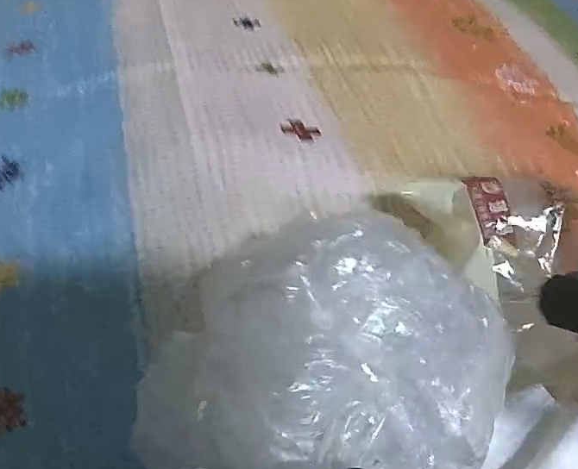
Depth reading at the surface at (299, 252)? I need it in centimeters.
13.6
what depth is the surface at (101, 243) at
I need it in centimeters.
20.3
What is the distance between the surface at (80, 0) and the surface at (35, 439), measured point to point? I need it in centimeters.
30.5
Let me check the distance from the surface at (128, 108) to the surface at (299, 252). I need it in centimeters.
16.5
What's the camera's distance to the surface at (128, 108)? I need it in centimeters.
25.9
